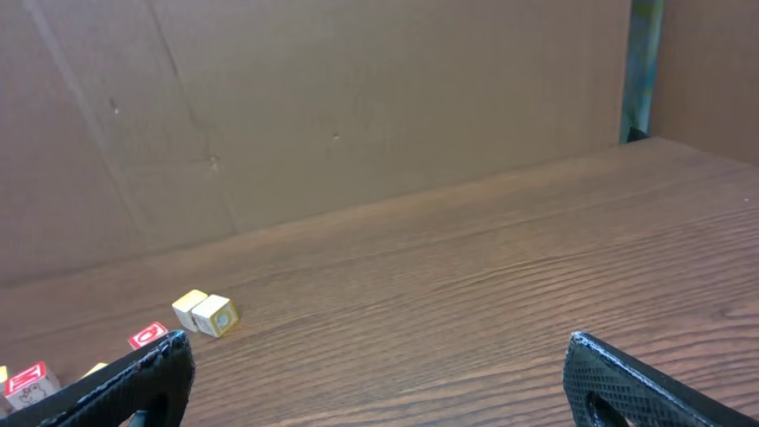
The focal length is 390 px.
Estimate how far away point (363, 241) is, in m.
0.527
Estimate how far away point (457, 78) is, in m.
0.583
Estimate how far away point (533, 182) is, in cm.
58.9
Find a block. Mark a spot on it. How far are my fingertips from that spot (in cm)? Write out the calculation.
Where the fingertips would meet: pixel (375, 353), depth ≈ 9.5 cm
Block: pixel (215, 313), depth ≈ 39.6 cm
Forward = object depth - fingertip depth = 39.6 - 9.5 = 30.1 cm
Right of the fingertips ≈ -16.6 cm
Down from the fingertips ≈ 7.0 cm
Distance = √(forward² + right² + down²) = √(30.1² + (-16.6)² + 7.0²) = 35.1 cm
